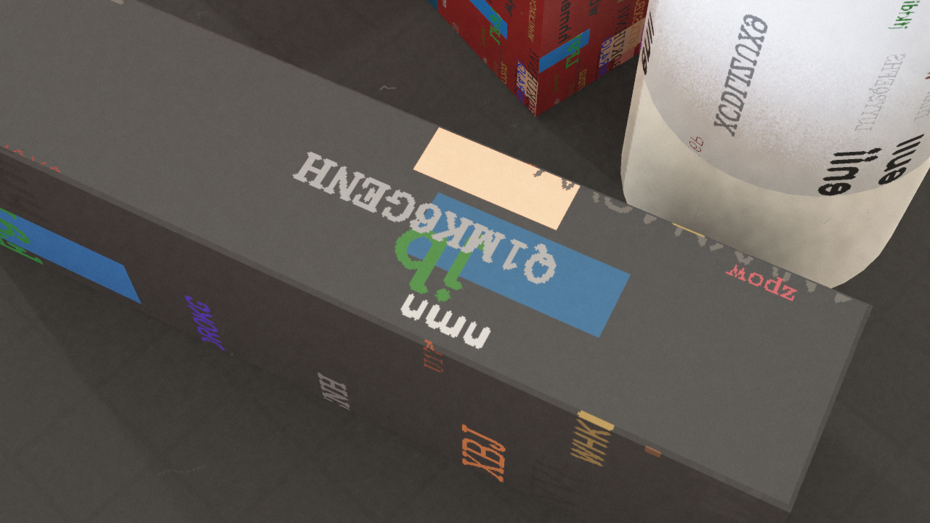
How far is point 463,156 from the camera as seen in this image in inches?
9.23

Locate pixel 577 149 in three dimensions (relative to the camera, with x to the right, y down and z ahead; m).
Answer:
(0.024, -0.024, 0.292)

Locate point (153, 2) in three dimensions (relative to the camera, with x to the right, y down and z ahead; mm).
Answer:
(-72, -60, 312)

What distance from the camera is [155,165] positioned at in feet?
0.767

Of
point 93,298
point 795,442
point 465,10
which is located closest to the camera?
point 795,442

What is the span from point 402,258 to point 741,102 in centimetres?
6.2

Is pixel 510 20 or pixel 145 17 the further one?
pixel 510 20

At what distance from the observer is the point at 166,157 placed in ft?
0.769

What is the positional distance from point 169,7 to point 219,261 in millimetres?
104

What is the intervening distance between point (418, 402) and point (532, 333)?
3.3 centimetres

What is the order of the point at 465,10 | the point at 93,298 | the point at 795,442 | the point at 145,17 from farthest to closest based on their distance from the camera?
1. the point at 465,10
2. the point at 93,298
3. the point at 145,17
4. the point at 795,442

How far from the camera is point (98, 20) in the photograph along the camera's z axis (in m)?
0.249

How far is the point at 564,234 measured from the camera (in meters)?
0.227

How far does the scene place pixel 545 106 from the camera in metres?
0.295

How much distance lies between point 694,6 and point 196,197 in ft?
0.293

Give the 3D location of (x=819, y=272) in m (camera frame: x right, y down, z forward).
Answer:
(0.070, 0.002, 0.266)

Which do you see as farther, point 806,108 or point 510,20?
point 510,20

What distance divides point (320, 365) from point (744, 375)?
0.260ft

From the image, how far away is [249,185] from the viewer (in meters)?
0.232

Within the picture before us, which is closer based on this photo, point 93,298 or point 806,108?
point 806,108

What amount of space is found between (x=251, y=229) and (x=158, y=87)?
35 millimetres

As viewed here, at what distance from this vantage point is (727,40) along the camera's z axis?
0.705 ft

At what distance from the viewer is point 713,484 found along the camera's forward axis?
20.9cm
